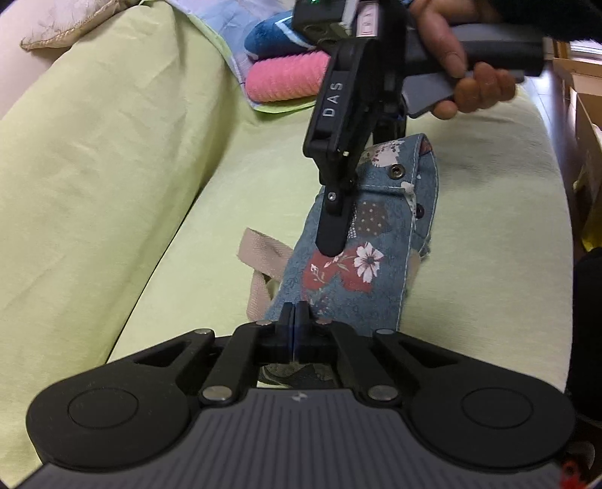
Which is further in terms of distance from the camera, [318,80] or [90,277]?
[318,80]

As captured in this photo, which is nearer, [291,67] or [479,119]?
[479,119]

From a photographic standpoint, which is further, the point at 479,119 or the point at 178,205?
the point at 178,205

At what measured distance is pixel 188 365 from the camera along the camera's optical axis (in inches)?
2.85

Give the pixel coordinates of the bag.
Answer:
(361, 263)

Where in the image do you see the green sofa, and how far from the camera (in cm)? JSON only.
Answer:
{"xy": [113, 169], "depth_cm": 39.4}

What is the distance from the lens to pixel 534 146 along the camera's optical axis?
8.45 inches

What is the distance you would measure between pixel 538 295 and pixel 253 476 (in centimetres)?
21.2

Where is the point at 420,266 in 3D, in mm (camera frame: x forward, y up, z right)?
(216, -15, 97)

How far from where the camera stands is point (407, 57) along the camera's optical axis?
0.467 feet

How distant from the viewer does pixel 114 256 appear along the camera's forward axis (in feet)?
1.34

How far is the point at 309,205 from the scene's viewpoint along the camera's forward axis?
336 millimetres

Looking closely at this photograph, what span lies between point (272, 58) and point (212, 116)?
0.20 metres

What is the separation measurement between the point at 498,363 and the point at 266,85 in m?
0.63

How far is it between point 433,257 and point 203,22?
651mm

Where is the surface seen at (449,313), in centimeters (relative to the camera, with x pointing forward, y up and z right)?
(18.1, -4.8, 10.7)

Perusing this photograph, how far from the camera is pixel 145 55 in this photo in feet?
1.29

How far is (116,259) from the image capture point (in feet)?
1.35

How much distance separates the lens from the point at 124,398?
2.00 inches
